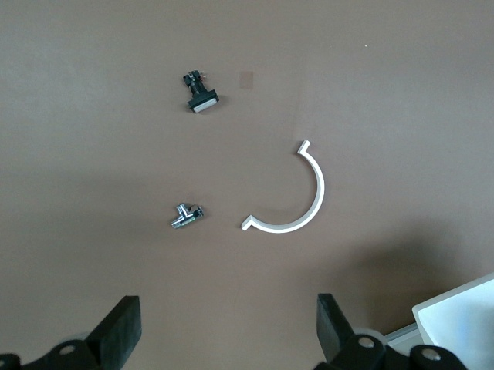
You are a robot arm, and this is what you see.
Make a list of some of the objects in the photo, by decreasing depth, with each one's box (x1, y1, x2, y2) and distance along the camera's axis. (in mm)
black plastic part: [183, 70, 219, 111]; 499 mm
white plastic bin: [412, 274, 494, 370]; 365 mm

